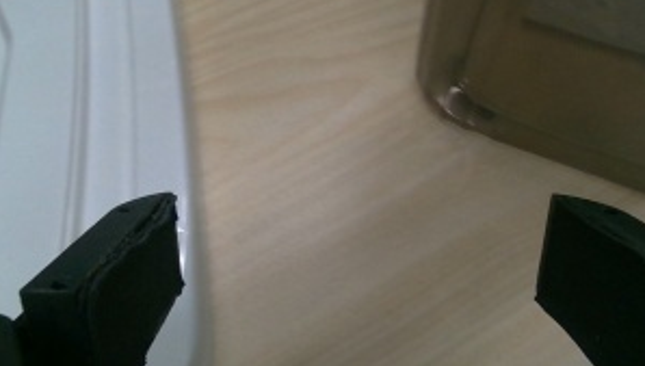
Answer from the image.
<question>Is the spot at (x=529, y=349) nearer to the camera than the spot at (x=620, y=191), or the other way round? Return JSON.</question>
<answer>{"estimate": "spot at (x=529, y=349)"}</answer>
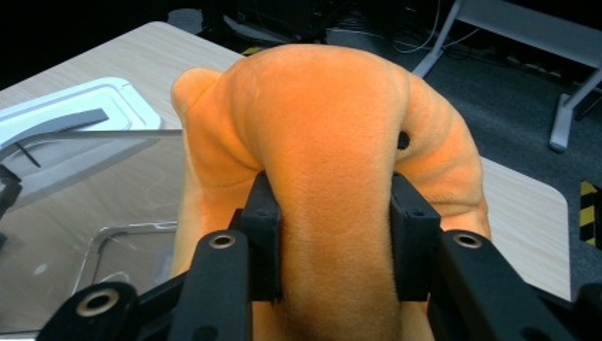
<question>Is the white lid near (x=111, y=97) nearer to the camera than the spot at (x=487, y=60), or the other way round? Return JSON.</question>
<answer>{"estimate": "white lid near (x=111, y=97)"}</answer>
